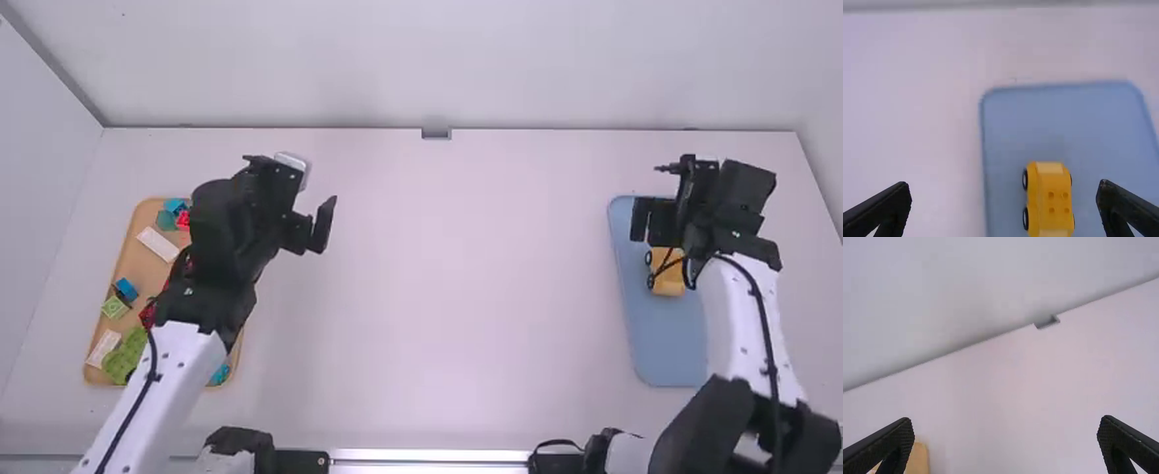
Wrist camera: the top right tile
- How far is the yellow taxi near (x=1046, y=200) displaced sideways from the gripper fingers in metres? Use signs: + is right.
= 0.044
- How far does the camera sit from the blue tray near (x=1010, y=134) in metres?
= 0.280
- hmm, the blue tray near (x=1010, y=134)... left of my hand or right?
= right
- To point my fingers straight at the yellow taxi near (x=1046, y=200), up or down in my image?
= down
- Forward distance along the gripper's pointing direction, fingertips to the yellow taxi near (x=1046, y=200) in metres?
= 0.070
